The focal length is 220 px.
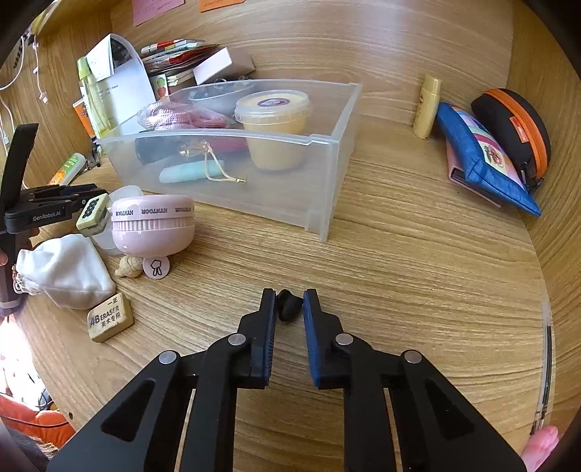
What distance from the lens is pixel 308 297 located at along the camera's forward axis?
109mm

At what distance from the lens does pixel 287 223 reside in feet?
0.562

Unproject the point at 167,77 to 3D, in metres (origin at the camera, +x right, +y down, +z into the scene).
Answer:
(-0.183, -0.250, 0.238)

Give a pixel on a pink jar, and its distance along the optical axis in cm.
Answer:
[153, 227], 11.3 cm

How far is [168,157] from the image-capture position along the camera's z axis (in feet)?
0.497

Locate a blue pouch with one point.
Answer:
(483, 153)

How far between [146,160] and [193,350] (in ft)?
0.535

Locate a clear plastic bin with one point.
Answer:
(218, 137)

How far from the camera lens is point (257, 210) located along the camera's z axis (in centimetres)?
16.7

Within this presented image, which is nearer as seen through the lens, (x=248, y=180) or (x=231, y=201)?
(x=248, y=180)

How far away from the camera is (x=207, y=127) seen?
0.228m

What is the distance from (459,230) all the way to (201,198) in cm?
23.4

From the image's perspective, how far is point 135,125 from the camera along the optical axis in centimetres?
20.5

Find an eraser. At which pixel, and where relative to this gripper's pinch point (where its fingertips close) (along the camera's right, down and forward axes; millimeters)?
[109, 318], offset (-122, 16, -19)

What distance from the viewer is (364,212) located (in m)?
0.175

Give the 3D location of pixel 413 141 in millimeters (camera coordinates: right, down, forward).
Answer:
(182, -144, 263)

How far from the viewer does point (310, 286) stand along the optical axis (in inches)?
5.41

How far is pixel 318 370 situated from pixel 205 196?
6.29 inches

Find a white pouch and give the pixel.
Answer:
[65,272]

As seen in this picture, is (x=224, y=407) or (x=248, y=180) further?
(x=248, y=180)

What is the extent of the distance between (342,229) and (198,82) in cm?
31.6

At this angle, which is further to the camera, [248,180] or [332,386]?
[248,180]
